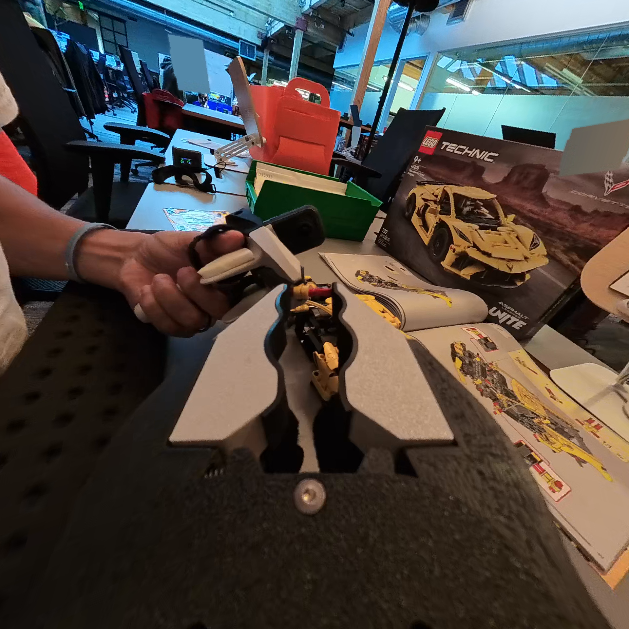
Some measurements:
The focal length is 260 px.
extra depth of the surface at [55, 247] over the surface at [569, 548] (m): 0.05
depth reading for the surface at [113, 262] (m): 0.24
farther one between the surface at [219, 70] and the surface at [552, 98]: surface at [219, 70]
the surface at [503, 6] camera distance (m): 3.63
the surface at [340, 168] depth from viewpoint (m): 3.81
